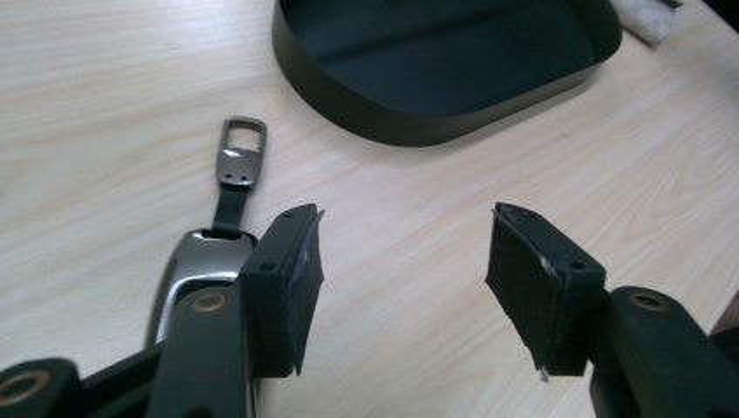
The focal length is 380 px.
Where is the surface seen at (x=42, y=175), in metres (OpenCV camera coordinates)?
(-0.137, -0.014, 0.157)

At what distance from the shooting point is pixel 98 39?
0.626 feet

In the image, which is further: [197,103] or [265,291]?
[197,103]

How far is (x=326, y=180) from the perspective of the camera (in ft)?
0.644

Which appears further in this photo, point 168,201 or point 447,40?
point 447,40

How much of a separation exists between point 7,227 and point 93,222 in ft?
0.090

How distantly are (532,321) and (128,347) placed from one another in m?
0.142

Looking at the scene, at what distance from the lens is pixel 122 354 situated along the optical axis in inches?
5.48

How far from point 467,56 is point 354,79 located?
0.318 ft

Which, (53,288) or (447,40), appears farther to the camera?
(447,40)

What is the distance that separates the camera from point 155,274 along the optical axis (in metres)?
0.154

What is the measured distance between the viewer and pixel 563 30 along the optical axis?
0.332m

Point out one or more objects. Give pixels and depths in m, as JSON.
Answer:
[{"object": "black car key fob", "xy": [189, 270], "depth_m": 0.138}, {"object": "tray", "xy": [419, 117], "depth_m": 0.196}]

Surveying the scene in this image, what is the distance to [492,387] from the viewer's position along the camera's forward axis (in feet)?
0.576

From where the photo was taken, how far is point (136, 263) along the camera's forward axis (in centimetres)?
15.3

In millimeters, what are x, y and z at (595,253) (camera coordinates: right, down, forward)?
(138, 27, 231)

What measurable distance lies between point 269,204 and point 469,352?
0.119m

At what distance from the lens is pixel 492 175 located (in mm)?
233
